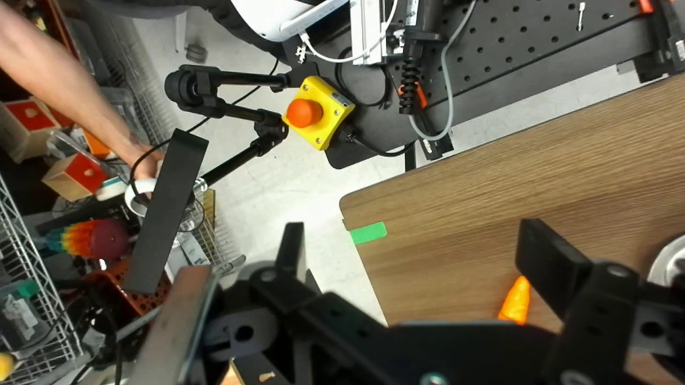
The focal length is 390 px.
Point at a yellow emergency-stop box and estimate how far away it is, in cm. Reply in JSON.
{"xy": [318, 113], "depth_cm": 51.8}
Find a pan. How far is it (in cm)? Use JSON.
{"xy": [666, 265], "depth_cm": 47.0}
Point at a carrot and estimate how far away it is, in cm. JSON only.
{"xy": [516, 303], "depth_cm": 53.4}
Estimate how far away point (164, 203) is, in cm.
36.6
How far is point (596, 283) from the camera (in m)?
0.108
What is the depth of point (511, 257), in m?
0.550
